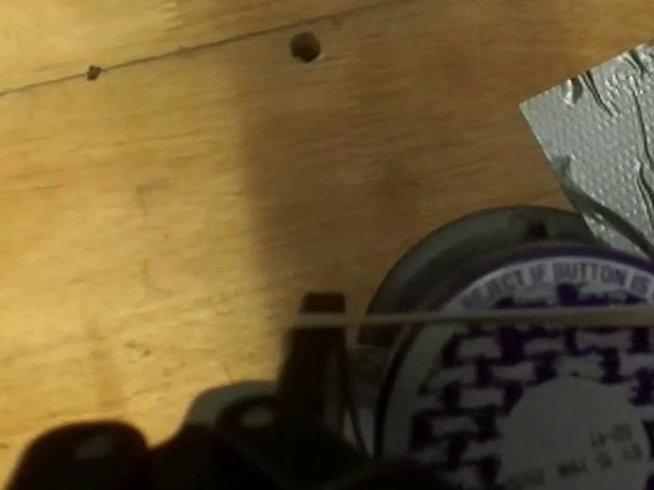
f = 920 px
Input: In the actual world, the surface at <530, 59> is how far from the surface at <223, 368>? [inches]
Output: 5 inches.
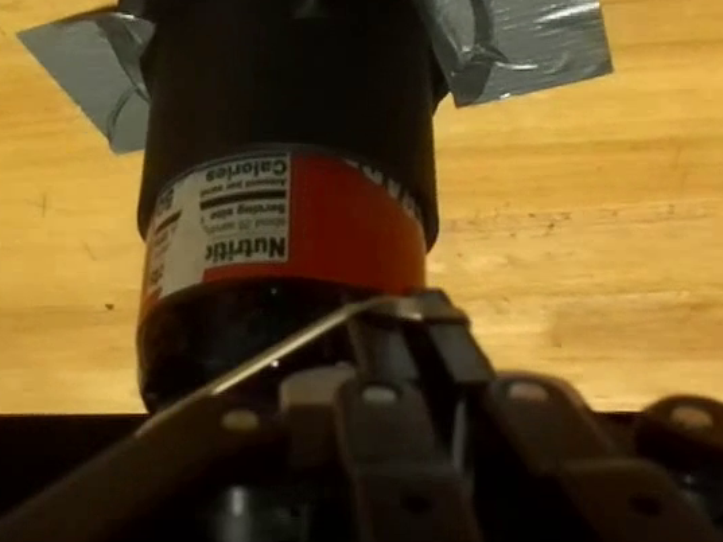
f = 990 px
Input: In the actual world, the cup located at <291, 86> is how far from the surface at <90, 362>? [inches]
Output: 13 inches.
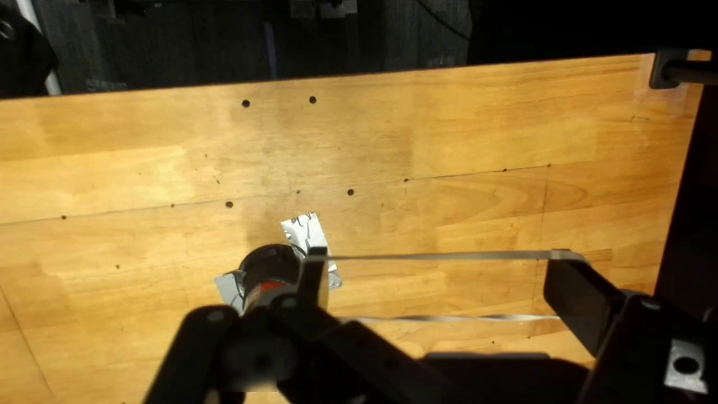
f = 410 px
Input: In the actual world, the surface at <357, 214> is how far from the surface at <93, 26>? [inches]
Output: 44 inches.
